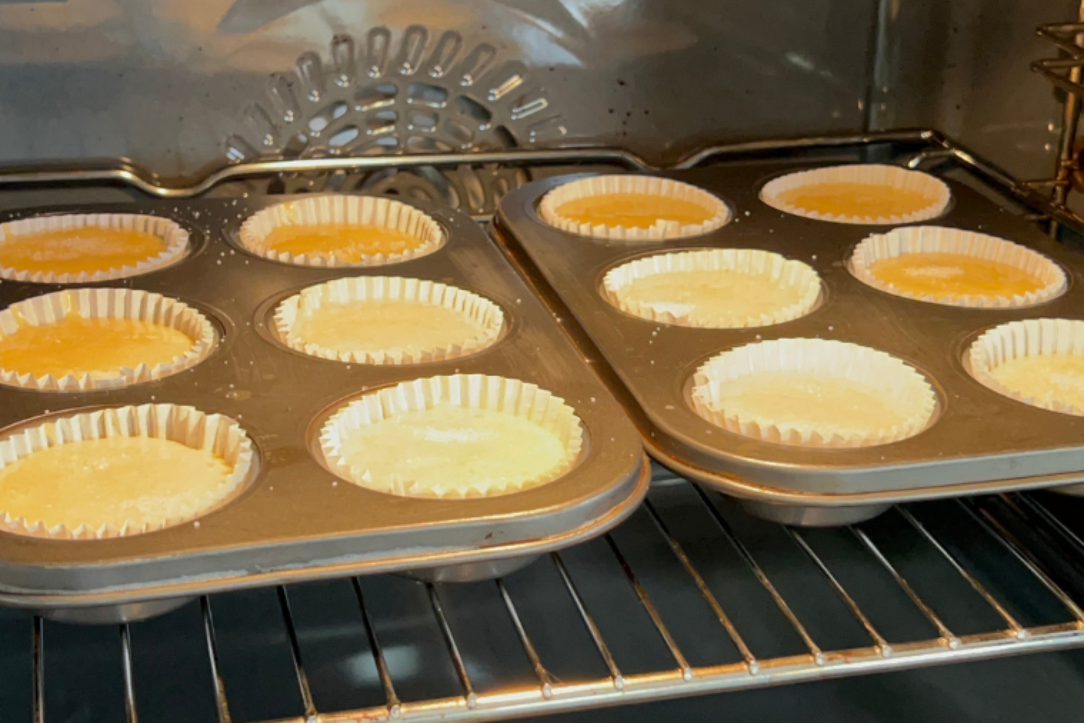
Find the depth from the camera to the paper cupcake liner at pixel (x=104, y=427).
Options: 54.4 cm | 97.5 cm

54.4 cm

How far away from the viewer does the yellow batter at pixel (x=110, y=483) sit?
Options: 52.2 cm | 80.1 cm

52.2 cm

